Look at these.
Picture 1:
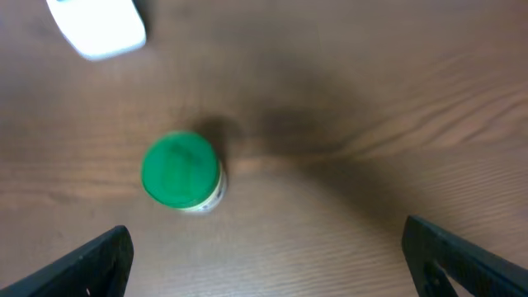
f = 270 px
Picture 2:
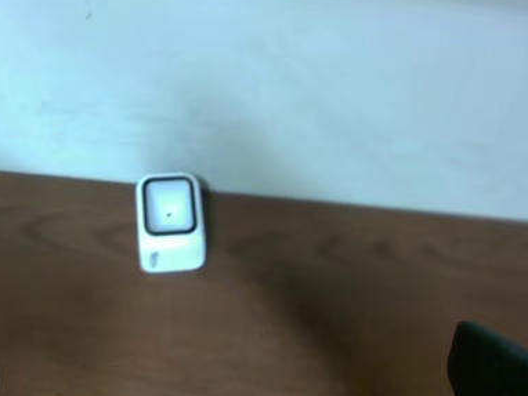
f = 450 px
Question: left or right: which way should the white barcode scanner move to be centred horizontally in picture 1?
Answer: right

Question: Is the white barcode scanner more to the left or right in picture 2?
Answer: left

